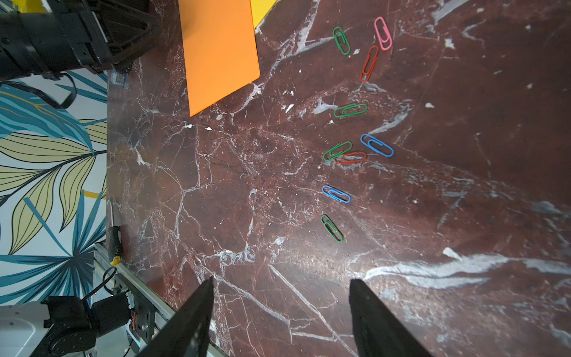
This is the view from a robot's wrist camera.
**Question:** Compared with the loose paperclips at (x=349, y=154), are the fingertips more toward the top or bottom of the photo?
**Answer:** bottom

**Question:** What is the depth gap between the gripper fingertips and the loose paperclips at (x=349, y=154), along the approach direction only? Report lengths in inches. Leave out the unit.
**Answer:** 4.3

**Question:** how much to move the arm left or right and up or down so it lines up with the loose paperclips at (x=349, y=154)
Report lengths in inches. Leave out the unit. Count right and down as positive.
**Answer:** 2.4, -0.9

